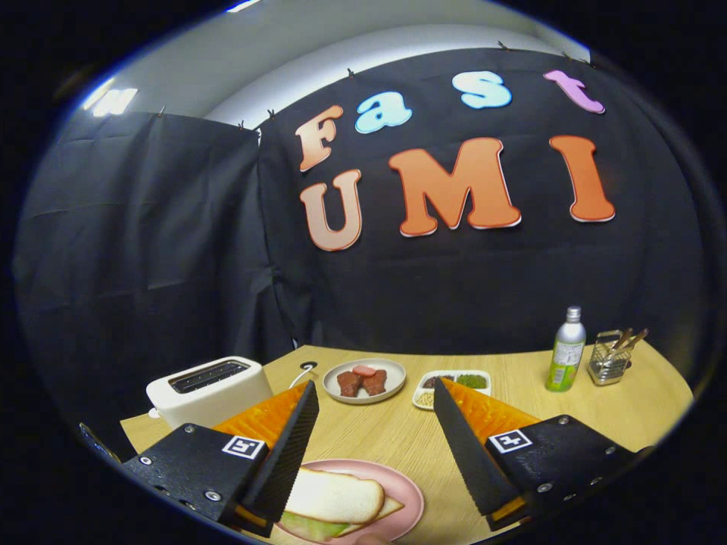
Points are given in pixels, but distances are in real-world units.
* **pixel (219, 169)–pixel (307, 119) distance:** 495 millimetres
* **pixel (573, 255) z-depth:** 511 millimetres
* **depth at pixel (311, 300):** 1139 millimetres
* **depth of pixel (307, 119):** 957 millimetres
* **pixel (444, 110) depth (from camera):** 632 millimetres
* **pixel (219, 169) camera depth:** 965 millimetres
